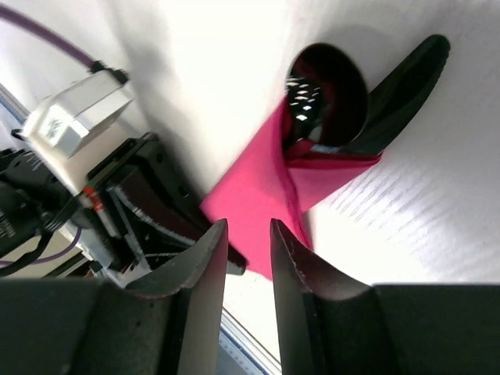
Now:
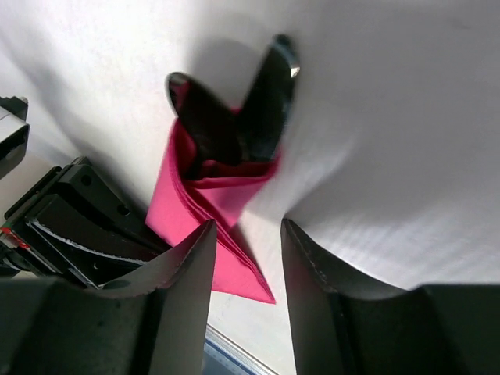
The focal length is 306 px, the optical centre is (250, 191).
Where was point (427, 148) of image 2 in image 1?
out of view
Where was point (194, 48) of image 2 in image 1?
[319, 28]
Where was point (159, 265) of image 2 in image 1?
on the gripper
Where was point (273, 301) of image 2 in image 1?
hidden
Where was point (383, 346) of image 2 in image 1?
on the gripper
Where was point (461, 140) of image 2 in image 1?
out of view
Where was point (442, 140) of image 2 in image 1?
out of view
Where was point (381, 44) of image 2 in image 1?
out of view
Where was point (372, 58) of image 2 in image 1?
out of view
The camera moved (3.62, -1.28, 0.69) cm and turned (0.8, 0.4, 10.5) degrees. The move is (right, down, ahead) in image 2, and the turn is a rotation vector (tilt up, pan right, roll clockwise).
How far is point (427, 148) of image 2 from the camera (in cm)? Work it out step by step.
Match in image 1: out of view, so can't triangulate
Estimated depth ≈ 9.4 cm
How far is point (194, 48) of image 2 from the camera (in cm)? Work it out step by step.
Match in image 1: (319, 28)
Lens distortion: small
Without the rotation = (319, 28) rotated by (-0.8, -0.4, -10.5) degrees = (286, 24)
Shift in x = 286 − 194 = 92 px
Pixels from centre = 286 − 250 = 36 px
Depth = (focal length × move right − pixels from centre × move ahead) / shift = (306 × 3.62 − 36 × 0.69) / 92 = (1107.72 − 24.84) / 92 = 1082.88 / 92 = 11.8 cm
